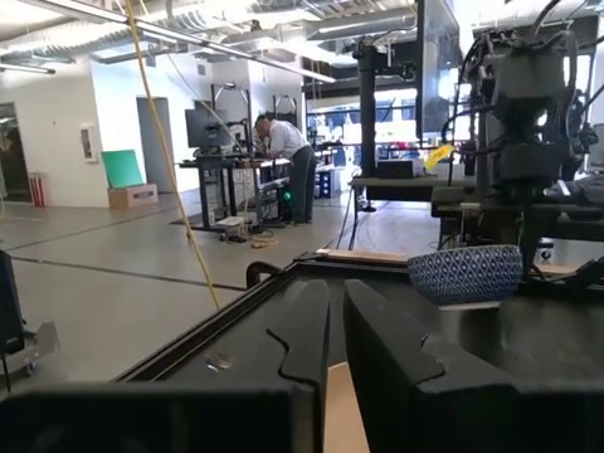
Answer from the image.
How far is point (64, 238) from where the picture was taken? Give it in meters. 5.08 m
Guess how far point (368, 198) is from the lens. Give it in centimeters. 136 cm
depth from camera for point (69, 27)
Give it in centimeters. 538 cm
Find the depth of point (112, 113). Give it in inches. 245 in
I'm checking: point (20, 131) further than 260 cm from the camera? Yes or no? yes
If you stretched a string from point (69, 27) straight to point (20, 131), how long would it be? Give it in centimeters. 188 cm
